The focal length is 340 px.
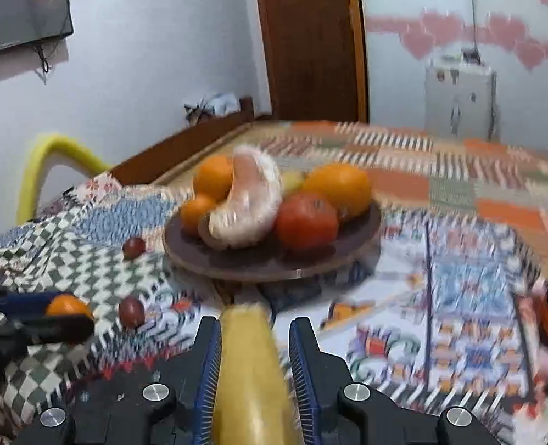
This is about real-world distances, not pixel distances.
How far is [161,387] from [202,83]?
234.5cm

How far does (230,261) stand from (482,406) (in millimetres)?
208

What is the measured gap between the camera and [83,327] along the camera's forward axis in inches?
6.60

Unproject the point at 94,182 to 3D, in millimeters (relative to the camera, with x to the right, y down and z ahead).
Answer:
(-457, -110, 781)

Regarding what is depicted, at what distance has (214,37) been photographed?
2181 millimetres

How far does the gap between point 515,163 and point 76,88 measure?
5.831ft

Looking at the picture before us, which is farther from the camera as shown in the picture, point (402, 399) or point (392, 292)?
point (392, 292)

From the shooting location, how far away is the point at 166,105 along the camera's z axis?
185.7 cm

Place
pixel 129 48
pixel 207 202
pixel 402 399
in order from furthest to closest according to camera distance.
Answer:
pixel 129 48 > pixel 207 202 > pixel 402 399

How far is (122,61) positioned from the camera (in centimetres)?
148.4

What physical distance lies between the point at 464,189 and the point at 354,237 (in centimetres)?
66.8

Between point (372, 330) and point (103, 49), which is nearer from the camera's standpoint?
point (372, 330)

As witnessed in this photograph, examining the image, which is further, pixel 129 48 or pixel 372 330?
pixel 129 48

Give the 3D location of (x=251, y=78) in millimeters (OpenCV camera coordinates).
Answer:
(-176, -1252, 2755)

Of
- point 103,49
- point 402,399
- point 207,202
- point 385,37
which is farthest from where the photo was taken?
point 385,37

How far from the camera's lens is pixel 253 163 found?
0.289m

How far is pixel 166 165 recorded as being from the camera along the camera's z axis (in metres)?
1.042

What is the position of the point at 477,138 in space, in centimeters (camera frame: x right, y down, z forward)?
(104.8, -44.6, 148.7)

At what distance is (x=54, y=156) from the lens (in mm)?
1216

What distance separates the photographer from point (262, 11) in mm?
2505

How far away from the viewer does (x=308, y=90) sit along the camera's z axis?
8.903 ft

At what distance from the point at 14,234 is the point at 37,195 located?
0.782 metres

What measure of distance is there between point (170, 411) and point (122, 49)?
1.842m
